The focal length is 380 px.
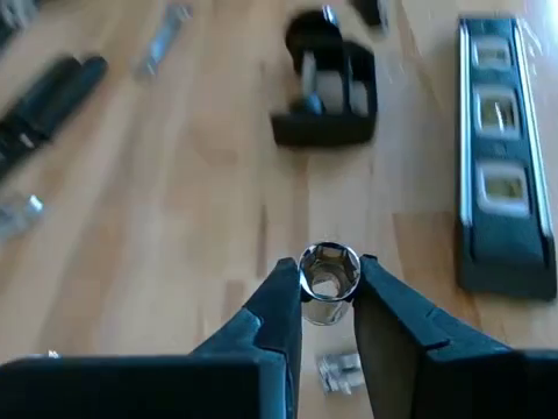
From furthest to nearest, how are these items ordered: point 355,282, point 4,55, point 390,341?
point 4,55 → point 355,282 → point 390,341

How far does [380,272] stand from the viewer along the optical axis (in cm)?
9.3

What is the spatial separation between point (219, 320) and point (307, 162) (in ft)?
0.346

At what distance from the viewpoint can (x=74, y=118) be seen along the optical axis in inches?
11.09

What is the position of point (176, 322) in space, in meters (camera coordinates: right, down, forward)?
(-0.049, 0.054, 0.179)

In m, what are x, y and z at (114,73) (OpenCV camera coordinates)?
(-0.134, -0.110, 0.310)

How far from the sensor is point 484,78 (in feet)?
0.760

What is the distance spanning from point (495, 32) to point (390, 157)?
0.439 feet

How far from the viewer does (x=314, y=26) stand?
0.839ft

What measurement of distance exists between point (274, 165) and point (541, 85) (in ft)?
0.611

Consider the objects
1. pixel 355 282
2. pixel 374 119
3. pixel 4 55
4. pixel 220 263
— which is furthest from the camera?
pixel 4 55

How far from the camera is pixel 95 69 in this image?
0.990ft

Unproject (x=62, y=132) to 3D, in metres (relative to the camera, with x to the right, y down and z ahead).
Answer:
(-0.155, -0.055, 0.273)

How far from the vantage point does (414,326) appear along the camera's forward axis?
0.065m

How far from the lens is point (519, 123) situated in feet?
0.677

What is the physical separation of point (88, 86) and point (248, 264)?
0.205 metres

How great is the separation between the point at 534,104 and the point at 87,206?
286 millimetres

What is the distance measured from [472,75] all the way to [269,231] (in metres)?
0.165

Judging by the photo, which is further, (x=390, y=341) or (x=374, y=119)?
(x=374, y=119)

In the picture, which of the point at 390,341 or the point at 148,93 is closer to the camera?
the point at 390,341

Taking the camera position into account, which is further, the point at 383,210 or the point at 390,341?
the point at 383,210

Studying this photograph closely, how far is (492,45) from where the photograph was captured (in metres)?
0.250

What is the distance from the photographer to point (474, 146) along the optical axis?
20.1cm
